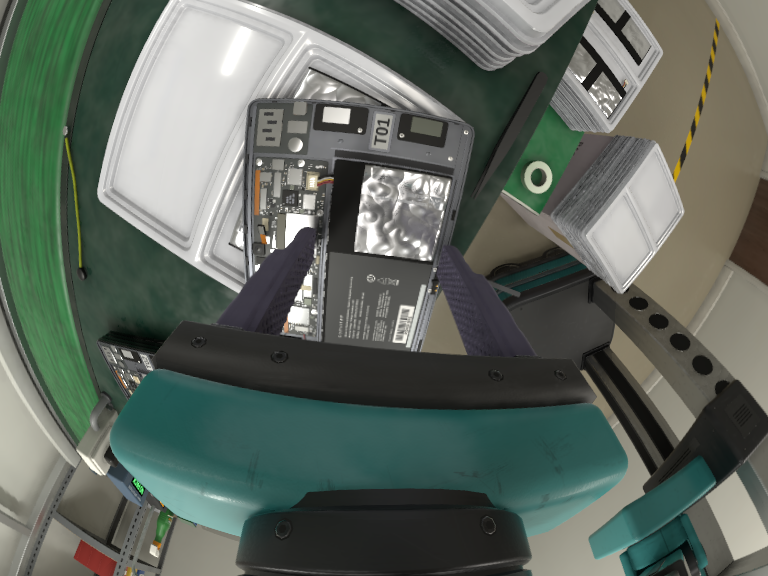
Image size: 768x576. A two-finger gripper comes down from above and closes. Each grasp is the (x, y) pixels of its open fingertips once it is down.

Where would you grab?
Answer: [[483, 113], [527, 160]]

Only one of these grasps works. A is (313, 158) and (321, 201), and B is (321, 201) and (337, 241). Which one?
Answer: A

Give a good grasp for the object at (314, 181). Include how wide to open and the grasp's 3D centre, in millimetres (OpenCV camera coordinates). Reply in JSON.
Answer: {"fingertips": [[312, 215], [325, 142]], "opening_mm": 53, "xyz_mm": [-45, -74, 188]}

